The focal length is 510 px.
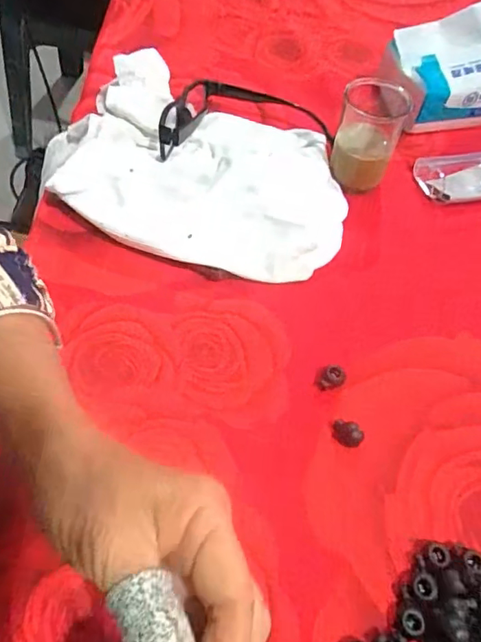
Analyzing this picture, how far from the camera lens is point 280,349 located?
1.170 ft

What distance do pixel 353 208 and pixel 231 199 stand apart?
0.345 feet

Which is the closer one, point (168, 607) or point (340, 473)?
point (168, 607)

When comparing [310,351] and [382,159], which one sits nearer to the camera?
[310,351]

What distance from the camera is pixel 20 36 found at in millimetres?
940

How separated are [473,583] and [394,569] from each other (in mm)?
40

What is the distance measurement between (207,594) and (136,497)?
1.78 inches

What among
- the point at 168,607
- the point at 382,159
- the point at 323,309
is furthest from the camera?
the point at 382,159

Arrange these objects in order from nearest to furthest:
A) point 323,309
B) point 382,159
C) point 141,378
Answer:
1. point 141,378
2. point 323,309
3. point 382,159

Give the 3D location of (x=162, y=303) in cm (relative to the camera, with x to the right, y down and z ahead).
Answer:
(-5.6, -1.2, 37.0)

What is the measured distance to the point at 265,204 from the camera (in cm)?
38.9

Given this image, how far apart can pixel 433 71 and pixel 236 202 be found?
0.232m

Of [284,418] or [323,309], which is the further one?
[323,309]

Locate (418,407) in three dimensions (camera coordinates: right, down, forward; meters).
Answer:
(0.118, 0.057, 0.336)

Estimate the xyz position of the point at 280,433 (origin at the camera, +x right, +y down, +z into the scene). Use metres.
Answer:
(0.026, 0.071, 0.325)

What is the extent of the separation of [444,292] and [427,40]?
24.4cm

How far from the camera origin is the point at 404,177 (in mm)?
455

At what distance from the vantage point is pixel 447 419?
33.2 cm

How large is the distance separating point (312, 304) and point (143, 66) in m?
0.253

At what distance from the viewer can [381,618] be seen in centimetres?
27.1

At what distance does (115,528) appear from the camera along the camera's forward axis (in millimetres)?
195

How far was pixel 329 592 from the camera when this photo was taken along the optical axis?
0.906ft

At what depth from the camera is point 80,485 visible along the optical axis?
20.7 centimetres
